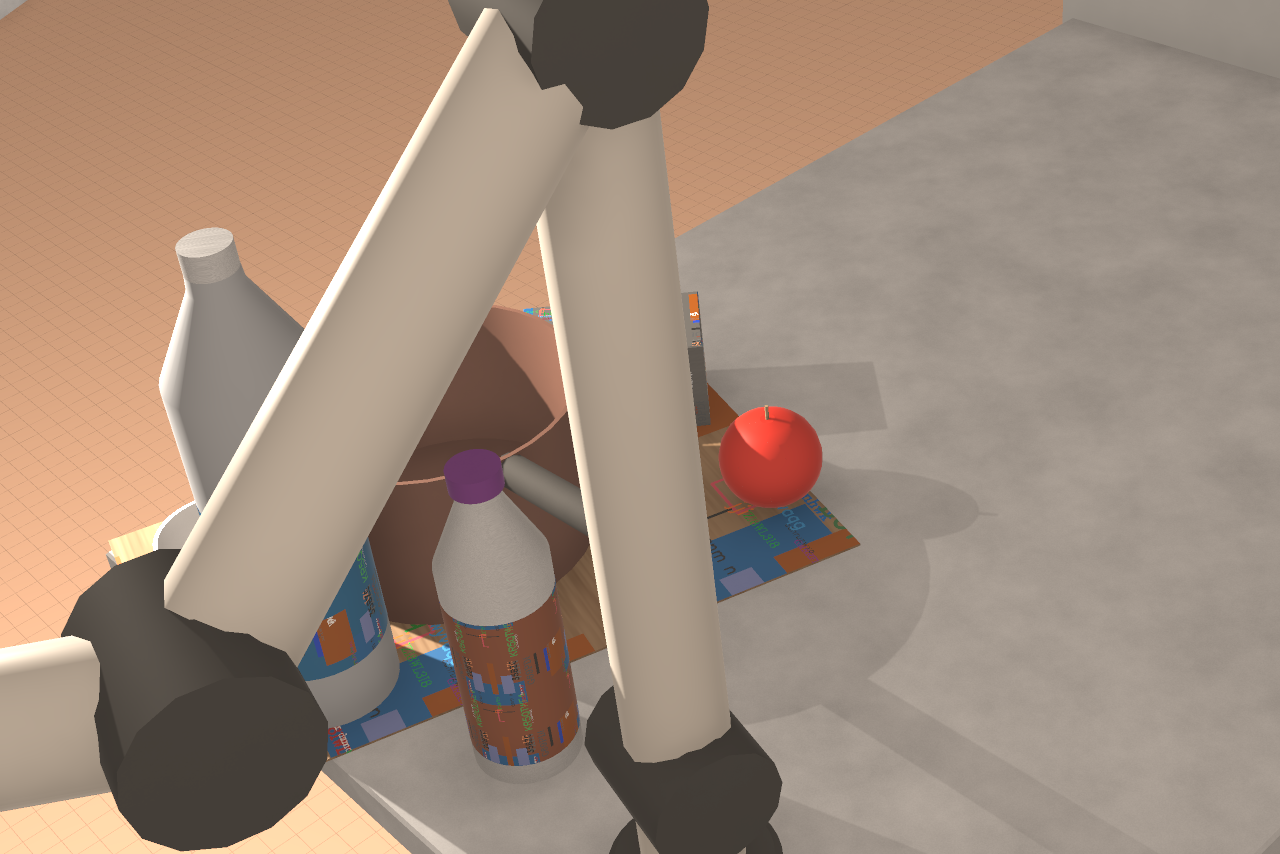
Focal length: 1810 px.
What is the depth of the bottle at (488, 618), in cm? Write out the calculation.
Actual size ≈ 6.2 cm
Edge pixels: (445, 627), (559, 604)
Size in pixels = √((559 − 445)² + (627 − 604)²) = 116 px
Depth = focal length × actual size / size in pixels = 1810 × 6.2 / 116 = 96.7 cm
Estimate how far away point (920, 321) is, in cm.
136.8
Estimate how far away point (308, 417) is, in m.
0.599
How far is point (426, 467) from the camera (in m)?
1.276
